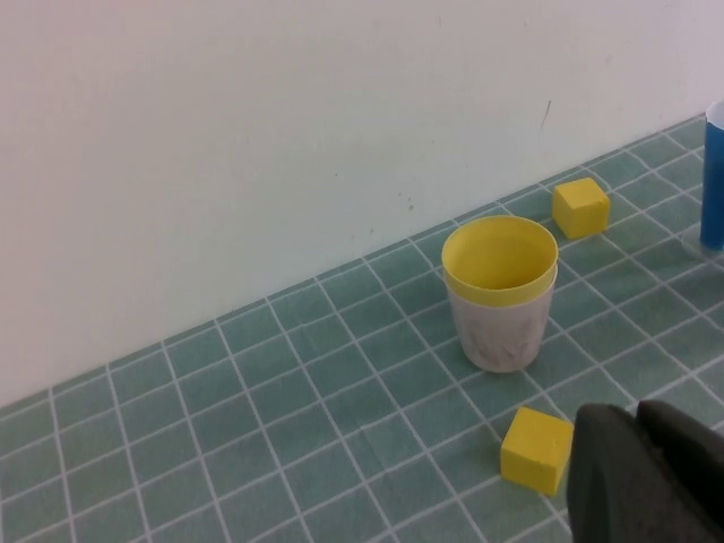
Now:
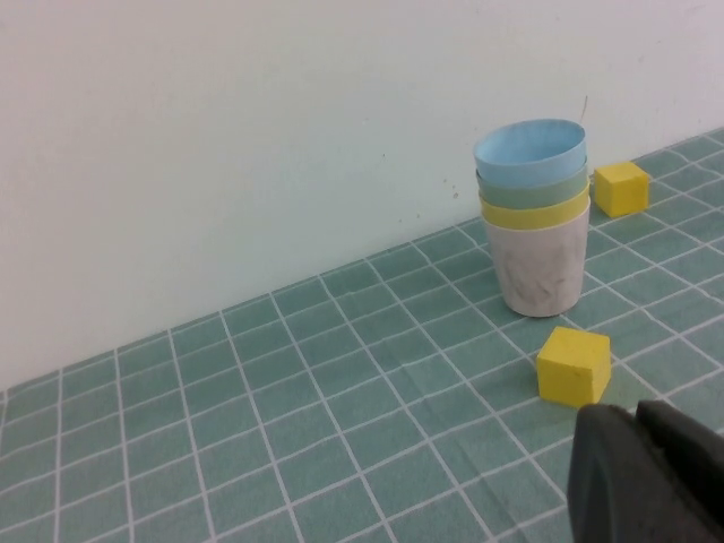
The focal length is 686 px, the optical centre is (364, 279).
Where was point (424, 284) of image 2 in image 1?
[380, 318]
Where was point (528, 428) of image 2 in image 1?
[491, 516]
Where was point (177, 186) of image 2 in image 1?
[108, 227]
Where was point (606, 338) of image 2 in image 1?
[570, 424]
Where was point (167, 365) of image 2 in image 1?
[110, 415]
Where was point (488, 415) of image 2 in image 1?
[450, 499]
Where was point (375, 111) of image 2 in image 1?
[327, 135]
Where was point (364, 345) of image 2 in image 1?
[320, 398]
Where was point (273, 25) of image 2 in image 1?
[212, 54]
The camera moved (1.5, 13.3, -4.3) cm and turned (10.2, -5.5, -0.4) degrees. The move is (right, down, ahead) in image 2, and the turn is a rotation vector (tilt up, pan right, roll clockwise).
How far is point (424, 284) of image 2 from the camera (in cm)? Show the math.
Match in image 1: (380, 318)
Lens distortion: small
With the camera's turn undone = (380, 318) rotated by (-10.2, 5.5, 0.4) degrees = (447, 444)
Shift in y = 444 - 284 = 160 px
Pixels from centre = 444 - 279 = 165 px
Depth = (focal length * move down - pixels from centre * move ahead) / shift = (686 * 13.3 - 165 * (-4.3)) / 160 = (9123.8 - (-709.5)) / 160 = 9833.3 / 160 = 61.5 cm
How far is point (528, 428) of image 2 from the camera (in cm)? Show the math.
Match in image 1: (491, 516)
Lens distortion: small
With the camera's turn undone = (491, 516) rotated by (-10.2, 5.5, 0.4) degrees = (572, 673)
Shift in y = 673 - 428 = 245 px
Pixels from centre = 673 - 279 = 394 px
Depth = (focal length * move down - pixels from centre * move ahead) / shift = (686 * 13.3 - 394 * (-4.3)) / 245 = (9123.8 - (-1694.2)) / 245 = 10818 / 245 = 44.2 cm
